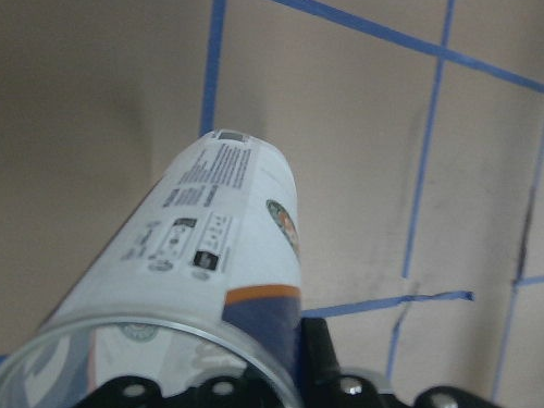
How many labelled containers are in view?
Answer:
There is one labelled container in view.
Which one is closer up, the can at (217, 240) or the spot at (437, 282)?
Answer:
The can at (217, 240).
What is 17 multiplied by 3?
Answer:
It's 51.
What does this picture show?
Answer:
It shows a close view of a white, orange and dark blue labelled container at a gripper, over a pale surface crossed by blue tape lines.
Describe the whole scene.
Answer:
A white cylindrical container with printed text, an orange band and a dark blue section lies at the lower left, close to the camera. Behind it is a pale beige surface marked with strips of blue tape. Clear curved edges and dark parts with metal screws, likely from the gripper, show along the bottom.
